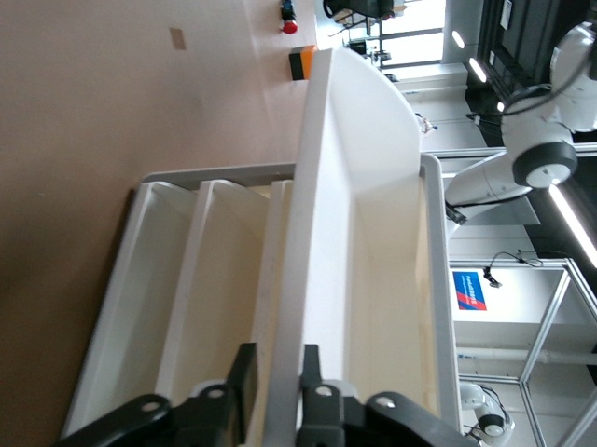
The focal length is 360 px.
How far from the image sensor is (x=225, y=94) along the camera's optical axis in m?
0.566

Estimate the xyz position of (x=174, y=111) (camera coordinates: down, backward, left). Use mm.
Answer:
(-138, -428, 150)

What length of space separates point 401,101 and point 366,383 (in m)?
0.223

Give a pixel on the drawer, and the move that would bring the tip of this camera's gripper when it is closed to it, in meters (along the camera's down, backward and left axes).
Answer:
(373, 242), offset (-0.047, -0.197, -0.082)

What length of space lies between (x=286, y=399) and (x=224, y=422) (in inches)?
1.16

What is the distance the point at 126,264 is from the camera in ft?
1.053

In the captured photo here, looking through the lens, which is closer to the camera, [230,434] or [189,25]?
[230,434]

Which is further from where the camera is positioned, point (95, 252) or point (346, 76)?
point (95, 252)

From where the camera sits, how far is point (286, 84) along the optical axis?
36.68 inches

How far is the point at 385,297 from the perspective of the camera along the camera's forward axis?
34.9cm

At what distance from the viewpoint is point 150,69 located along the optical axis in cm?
38.4

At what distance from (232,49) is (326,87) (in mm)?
479

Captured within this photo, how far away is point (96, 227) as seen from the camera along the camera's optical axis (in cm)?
30.8

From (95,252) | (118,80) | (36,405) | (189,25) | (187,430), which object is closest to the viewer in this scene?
(187,430)

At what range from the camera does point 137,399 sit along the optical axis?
112 millimetres

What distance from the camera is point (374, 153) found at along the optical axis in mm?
283

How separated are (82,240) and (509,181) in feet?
2.307

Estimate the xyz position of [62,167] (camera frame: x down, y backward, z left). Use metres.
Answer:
(-0.047, -0.276, 0.185)
